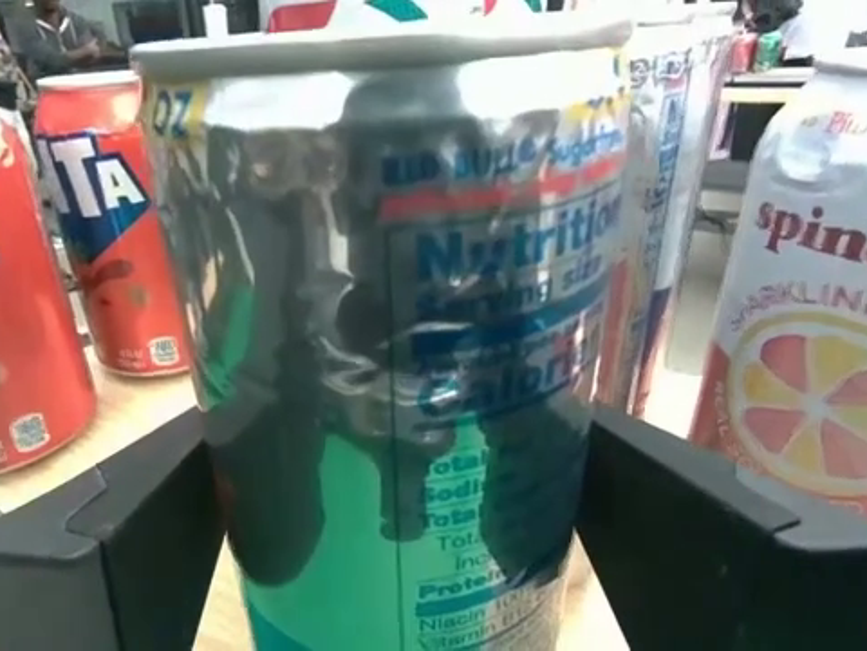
> how much do i slide the jaws over and up or down so they're lined up on the pink-labelled can located at (826, 344)
Give it in mm.
right 85; up 10
> how much further forward from fingertips to the pink-labelled can located at (826, 344)
Give it in mm.
12
> Please report the distance between the fingertips and the teal-and-silver can located at (410, 344). Give it in mm.
51
